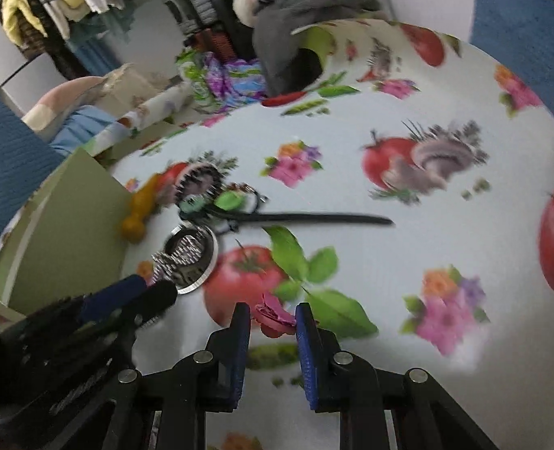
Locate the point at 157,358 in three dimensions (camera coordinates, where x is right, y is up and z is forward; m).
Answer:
(-0.096, -0.105, 0.162)

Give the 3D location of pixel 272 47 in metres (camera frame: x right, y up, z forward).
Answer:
(-0.006, 0.469, 0.536)

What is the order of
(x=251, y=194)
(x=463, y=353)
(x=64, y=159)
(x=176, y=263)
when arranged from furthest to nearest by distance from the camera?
1. (x=64, y=159)
2. (x=251, y=194)
3. (x=176, y=263)
4. (x=463, y=353)

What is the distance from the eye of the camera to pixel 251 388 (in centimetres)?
13.6

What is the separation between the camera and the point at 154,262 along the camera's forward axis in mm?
213

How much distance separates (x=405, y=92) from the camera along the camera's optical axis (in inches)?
9.11

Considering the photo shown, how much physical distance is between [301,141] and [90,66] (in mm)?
2556

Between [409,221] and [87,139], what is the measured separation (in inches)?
26.59

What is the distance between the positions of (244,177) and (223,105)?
117.6cm

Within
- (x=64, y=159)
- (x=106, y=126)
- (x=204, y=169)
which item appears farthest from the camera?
(x=106, y=126)

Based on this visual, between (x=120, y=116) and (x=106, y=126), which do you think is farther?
(x=120, y=116)

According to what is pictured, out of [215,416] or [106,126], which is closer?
[215,416]

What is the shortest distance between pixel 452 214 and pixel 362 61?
37.3 cm

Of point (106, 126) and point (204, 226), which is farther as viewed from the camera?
point (106, 126)

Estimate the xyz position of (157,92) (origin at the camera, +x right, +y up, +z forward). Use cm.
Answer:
(-40.8, 47.3, 71.5)

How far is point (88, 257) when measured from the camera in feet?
0.62

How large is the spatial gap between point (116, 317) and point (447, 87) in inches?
13.13

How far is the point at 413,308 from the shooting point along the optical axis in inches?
5.19

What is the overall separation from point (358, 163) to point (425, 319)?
0.14m

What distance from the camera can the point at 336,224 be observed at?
0.18 meters

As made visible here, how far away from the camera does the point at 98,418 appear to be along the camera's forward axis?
4.0cm

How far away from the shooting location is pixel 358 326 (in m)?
0.14

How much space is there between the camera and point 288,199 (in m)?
0.21
